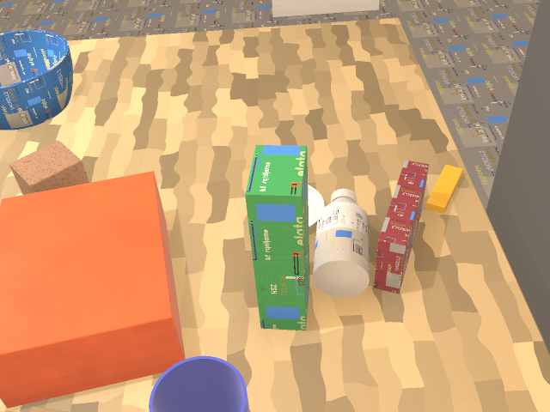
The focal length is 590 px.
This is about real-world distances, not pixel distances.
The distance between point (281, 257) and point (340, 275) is 10.0 centimetres.
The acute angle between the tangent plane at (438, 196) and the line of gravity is 90°.
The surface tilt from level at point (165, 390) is 89°.
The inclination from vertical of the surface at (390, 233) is 90°.
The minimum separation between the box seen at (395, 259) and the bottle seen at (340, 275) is 0.6 centimetres.
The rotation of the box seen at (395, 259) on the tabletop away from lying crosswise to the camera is 69°.
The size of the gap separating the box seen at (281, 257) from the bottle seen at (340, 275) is 0.4 centimetres.
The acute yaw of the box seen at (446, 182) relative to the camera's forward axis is 31°.
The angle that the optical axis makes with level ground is 42°.
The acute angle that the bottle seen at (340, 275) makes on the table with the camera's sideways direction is 84°.
